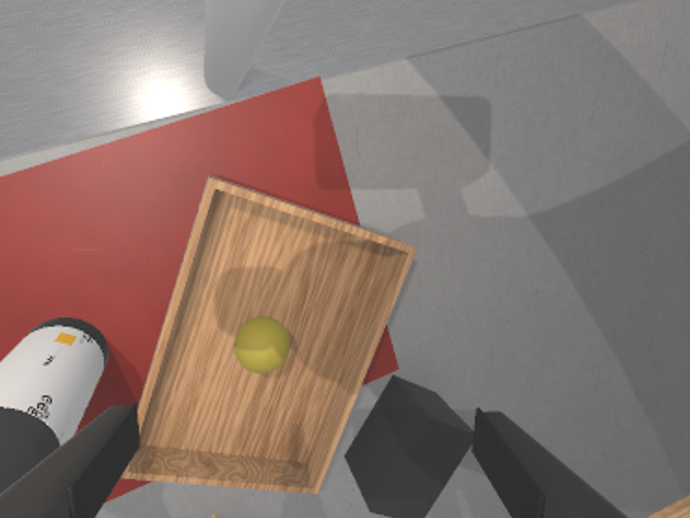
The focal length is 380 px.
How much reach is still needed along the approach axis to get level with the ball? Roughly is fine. 17cm.
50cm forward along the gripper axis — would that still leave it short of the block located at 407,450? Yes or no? No.
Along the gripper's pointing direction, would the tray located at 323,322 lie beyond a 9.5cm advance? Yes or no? Yes.
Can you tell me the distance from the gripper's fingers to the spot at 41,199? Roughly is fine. 25cm.
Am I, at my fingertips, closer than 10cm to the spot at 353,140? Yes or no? No.
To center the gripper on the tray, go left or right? Right.
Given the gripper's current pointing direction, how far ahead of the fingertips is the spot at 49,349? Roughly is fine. 13cm.
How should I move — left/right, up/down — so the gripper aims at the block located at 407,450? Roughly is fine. 8cm to the right and 16cm down.
